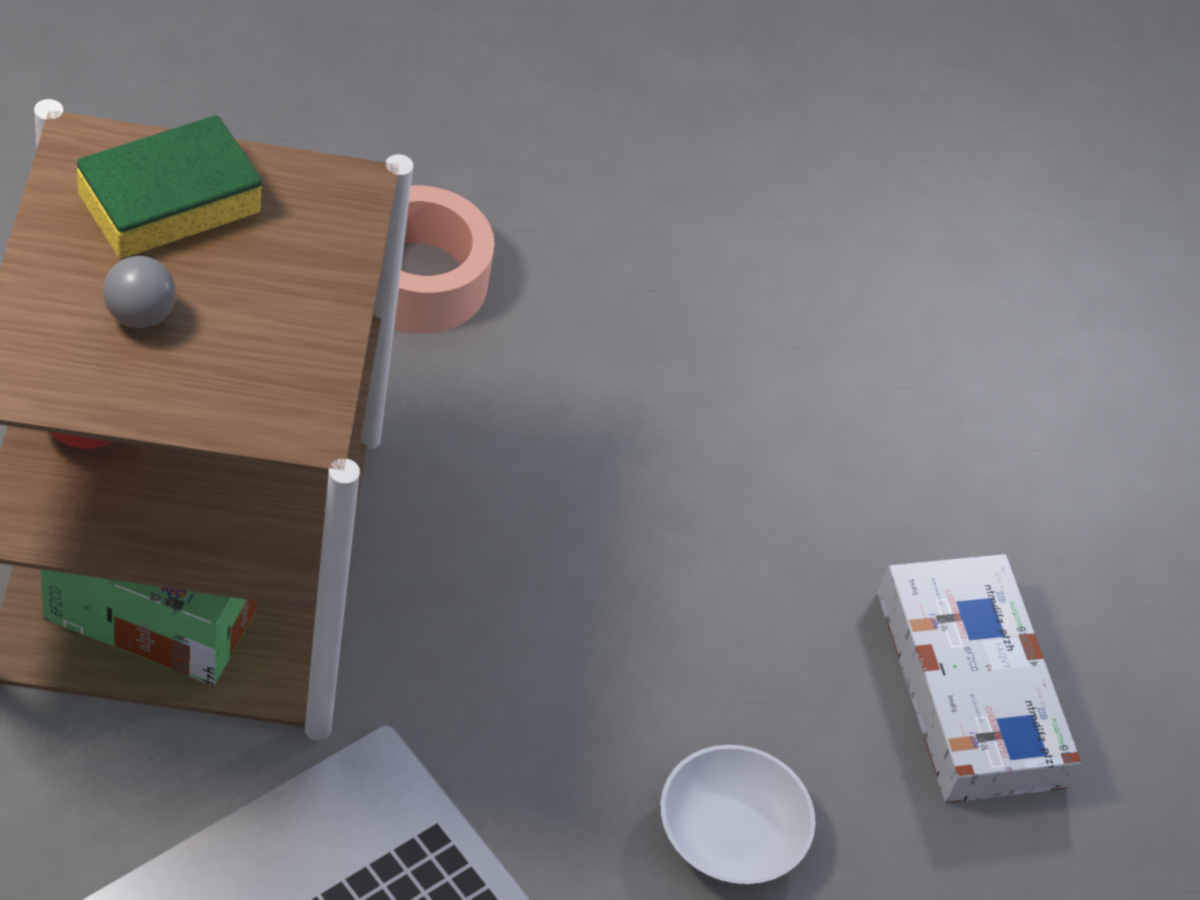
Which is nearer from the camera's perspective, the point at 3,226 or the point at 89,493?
the point at 89,493

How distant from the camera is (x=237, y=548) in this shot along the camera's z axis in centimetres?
159.5

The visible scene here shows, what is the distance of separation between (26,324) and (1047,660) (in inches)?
30.30

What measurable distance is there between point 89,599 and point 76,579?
0.02m

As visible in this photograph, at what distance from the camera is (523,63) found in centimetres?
210.9

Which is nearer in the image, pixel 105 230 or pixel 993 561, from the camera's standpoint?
pixel 105 230

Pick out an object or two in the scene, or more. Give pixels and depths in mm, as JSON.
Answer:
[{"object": "sponge", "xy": [168, 186], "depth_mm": 1538}, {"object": "bowl", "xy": [737, 814], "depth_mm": 1696}]

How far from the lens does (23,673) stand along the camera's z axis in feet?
5.52

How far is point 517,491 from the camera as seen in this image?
72.39 inches

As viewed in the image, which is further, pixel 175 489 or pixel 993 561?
pixel 993 561

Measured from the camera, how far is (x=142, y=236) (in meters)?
1.53

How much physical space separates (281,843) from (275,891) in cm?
3.5

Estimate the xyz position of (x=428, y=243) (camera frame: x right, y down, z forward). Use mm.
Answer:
(-134, -162, 1971)

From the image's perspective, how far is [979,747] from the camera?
1.72 meters

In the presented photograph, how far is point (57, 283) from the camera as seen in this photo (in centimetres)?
151.9

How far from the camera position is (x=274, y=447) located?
1468 mm

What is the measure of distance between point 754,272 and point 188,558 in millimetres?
603

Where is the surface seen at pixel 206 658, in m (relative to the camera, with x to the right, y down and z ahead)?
(-0.262, 0.139, 1.673)
